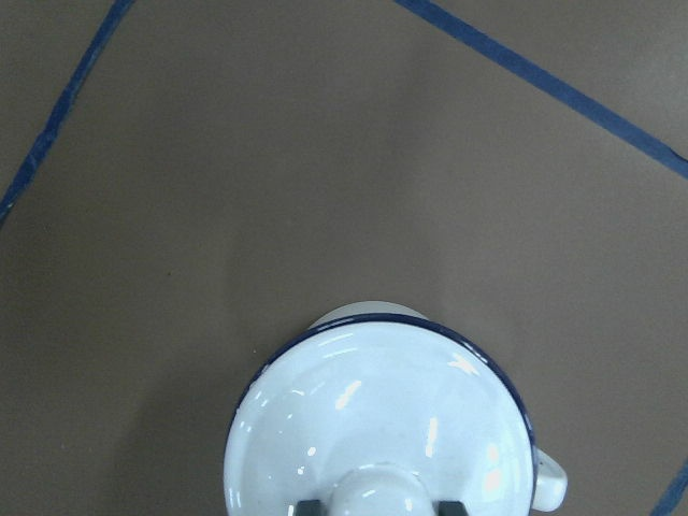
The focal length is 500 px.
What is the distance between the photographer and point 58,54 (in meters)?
0.275

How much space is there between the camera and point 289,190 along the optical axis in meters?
0.273

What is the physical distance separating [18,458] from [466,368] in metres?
0.262

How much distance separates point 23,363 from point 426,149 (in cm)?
25.5

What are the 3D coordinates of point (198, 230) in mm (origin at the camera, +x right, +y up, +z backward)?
(-80, 16, -275)

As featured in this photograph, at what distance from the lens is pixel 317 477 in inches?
6.92

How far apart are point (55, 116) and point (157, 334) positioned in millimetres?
133

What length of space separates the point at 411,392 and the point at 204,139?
7.05 inches

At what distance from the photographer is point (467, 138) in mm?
269

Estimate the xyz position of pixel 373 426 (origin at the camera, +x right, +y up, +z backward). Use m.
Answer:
(0.010, -0.059, -0.176)

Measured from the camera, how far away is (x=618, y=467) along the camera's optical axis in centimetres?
27.2

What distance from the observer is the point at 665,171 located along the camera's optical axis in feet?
0.872

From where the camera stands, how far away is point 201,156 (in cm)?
27.4

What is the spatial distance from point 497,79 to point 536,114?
2.9 centimetres

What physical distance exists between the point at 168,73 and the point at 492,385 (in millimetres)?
230

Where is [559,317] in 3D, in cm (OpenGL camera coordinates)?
(11.7, -3.1, -27.1)

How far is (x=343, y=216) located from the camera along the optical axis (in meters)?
0.273

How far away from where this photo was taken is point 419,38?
268mm
